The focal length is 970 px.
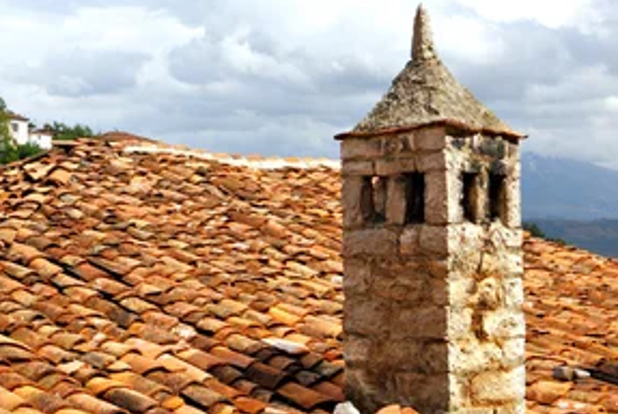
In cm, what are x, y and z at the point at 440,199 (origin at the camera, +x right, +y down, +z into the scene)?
(79, -4, 603)

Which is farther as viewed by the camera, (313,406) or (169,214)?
(169,214)

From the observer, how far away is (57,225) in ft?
31.4

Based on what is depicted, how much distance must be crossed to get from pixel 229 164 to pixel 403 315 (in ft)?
24.5

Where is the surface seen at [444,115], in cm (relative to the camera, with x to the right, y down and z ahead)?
(82, -56, 620)

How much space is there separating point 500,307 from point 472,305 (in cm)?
24

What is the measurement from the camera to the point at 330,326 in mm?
7885

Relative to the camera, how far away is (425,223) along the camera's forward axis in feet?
20.0

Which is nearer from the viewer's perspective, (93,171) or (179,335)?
(179,335)

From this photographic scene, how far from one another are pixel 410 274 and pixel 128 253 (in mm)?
3722

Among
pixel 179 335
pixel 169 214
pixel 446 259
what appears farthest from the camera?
pixel 169 214

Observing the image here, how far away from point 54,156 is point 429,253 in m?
7.44

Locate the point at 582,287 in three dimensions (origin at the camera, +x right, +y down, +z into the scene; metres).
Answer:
(3.18, 0.96, 11.79)

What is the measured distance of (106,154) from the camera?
12.4 meters

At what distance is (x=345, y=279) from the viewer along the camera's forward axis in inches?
253

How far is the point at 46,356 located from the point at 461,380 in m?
2.94

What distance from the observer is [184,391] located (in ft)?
20.8

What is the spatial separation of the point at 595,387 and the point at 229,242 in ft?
13.1

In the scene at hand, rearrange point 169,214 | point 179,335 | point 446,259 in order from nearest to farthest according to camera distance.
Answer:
point 446,259 < point 179,335 < point 169,214

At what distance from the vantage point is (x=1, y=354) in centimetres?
673

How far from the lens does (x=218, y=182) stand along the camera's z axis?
12313 millimetres

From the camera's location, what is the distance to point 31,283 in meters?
8.22

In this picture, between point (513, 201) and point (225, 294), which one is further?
point (225, 294)
